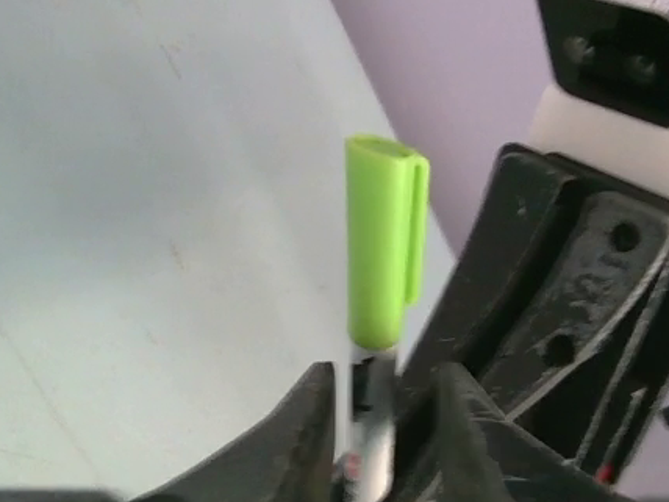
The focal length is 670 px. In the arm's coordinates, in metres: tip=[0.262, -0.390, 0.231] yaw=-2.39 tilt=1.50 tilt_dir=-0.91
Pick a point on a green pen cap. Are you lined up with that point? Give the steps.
Green pen cap: pixel (385, 164)
Spot straight below the gripper: (386, 378)
Gap right in the image ≈ -0.035 m
Gap up in the image ≈ 0.019 m
Image right, in the arm's axes = (cos(yaw), sin(yaw)) = (cos(-2.39), sin(-2.39)) = (-0.731, -0.683)
Image up, in the arm's axes = (-sin(yaw), cos(yaw)) = (0.683, -0.731)
Move = gap right · image right + gap up · image up = -0.035 · (-0.731, -0.683) + 0.019 · (0.683, -0.731) = (0.039, 0.010) m
New position = tip + move = (0.262, -0.390) + (0.039, 0.010) = (0.301, -0.380) m
Length of the move = √(0.039² + 0.010²) = 0.040 m
Lined up (within 0.02 m)? 0.040 ≥ 0.02, so no
